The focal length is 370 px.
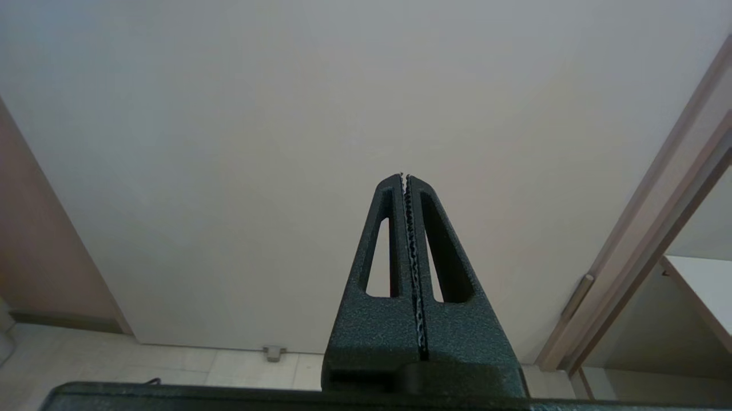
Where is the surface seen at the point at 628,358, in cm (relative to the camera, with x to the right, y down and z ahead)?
(54.7, 31.8, 76.9)

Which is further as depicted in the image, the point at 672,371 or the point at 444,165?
the point at 672,371

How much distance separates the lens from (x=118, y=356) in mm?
809

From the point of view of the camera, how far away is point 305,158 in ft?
1.728

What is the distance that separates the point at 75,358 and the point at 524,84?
3.367ft

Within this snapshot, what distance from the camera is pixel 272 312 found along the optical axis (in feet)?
2.498

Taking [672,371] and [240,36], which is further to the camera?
[672,371]

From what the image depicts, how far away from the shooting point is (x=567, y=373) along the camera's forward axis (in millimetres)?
834

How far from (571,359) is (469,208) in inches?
20.03

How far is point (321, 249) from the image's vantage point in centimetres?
63.5

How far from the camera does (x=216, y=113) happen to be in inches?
19.45

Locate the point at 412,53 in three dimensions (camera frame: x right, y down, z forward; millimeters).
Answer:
(52, -179, 431)

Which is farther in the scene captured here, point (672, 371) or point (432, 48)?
point (672, 371)

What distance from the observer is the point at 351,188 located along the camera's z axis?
1.812ft

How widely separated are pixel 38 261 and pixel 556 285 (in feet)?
3.363

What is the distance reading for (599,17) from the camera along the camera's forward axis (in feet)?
1.294

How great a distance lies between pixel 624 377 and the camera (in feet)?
2.585

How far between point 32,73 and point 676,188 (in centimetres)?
87.6

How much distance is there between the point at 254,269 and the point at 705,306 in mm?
707

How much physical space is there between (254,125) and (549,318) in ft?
2.116

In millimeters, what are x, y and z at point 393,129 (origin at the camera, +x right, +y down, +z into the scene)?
(34, -103, 490)
